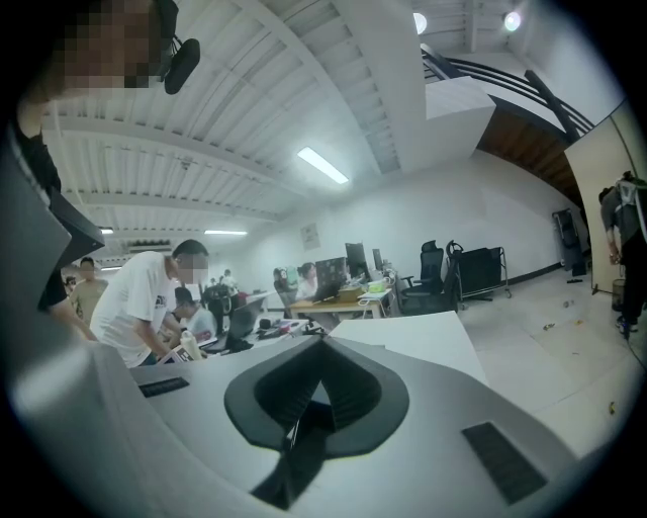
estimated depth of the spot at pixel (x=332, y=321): 2.13 metres
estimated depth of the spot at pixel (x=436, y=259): 2.28 metres
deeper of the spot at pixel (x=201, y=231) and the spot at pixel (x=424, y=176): the spot at pixel (x=201, y=231)
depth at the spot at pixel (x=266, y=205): 4.16 metres
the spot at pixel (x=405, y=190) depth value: 3.08 metres
